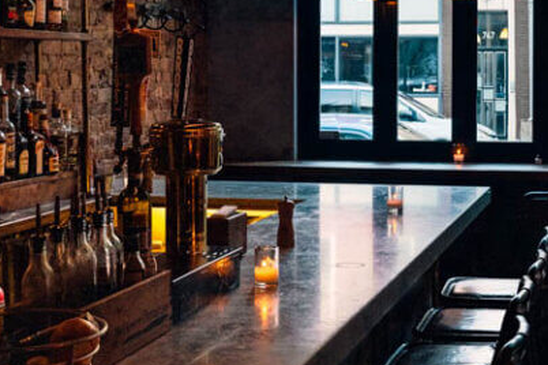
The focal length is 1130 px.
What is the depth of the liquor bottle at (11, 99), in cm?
463.3
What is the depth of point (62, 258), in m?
2.057
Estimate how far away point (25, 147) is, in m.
4.492
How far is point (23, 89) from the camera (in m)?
4.699
